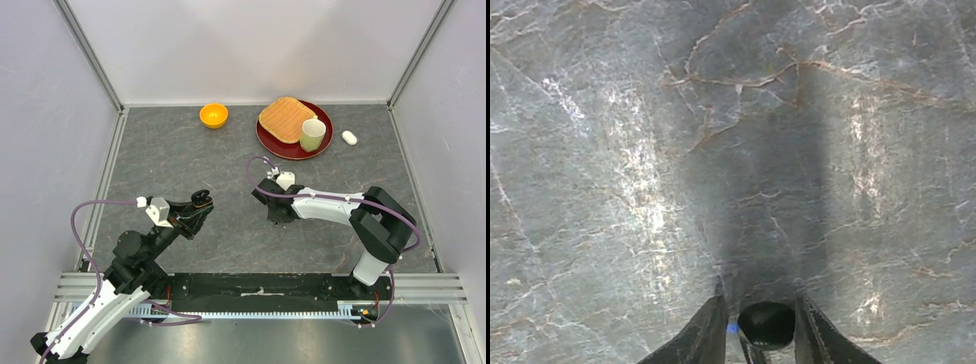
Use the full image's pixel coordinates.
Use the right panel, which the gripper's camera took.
Q: Give the horizontal offset in the image from the fingertips to the black bud @ (768,325).
A: 0.3cm to the right
